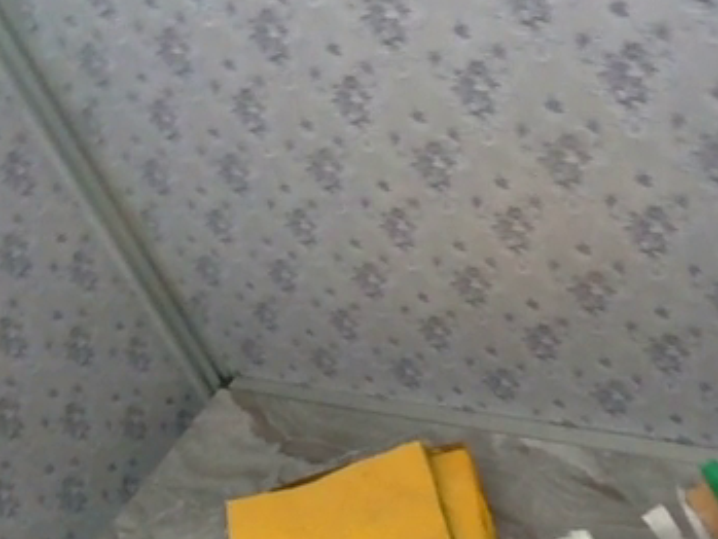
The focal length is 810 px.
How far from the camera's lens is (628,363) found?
2.362ft

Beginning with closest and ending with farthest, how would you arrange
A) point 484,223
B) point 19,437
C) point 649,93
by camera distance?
point 649,93
point 484,223
point 19,437

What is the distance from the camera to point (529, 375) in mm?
795

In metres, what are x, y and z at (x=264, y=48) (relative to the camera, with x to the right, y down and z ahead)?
(-0.080, -0.187, 0.707)

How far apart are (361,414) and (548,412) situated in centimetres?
21.8

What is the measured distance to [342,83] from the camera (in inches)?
27.08

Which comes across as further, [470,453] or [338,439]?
[338,439]

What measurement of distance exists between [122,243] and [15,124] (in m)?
0.180

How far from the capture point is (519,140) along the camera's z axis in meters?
0.636

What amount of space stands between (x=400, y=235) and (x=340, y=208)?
65 mm

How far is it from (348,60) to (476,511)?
1.300 ft

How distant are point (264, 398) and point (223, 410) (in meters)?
0.056

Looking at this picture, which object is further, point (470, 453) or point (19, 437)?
point (19, 437)

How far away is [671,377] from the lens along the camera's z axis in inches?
27.77

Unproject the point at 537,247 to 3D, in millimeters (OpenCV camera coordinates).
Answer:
(154, -18, 692)

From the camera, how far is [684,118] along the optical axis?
559mm

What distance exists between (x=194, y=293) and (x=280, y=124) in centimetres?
32.7

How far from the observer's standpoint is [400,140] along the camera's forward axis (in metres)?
0.695

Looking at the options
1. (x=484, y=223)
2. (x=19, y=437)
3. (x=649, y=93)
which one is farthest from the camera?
(x=19, y=437)

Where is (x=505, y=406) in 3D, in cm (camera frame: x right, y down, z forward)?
(15.5, 14.6, 84.2)

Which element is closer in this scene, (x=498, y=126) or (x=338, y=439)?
(x=498, y=126)

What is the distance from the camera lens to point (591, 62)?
22.40 inches

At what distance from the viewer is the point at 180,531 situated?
0.857 meters
